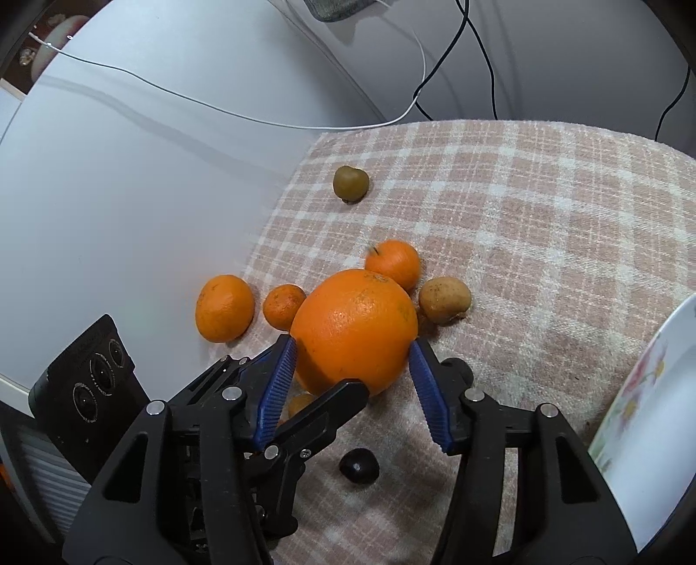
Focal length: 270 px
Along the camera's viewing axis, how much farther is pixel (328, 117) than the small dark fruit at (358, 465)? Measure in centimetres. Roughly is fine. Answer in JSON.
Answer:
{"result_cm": 24}
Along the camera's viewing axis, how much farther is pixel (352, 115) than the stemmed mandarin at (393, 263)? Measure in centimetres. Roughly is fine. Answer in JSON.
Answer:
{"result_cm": 23}
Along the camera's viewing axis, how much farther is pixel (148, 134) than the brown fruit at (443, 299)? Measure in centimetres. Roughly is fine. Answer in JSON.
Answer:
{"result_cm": 6}
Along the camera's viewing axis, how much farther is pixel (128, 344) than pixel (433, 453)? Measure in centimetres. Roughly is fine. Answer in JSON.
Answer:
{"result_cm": 11}
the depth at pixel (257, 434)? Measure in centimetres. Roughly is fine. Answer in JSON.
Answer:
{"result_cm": 6}
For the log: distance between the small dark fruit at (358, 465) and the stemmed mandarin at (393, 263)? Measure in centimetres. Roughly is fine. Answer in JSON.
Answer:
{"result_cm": 12}
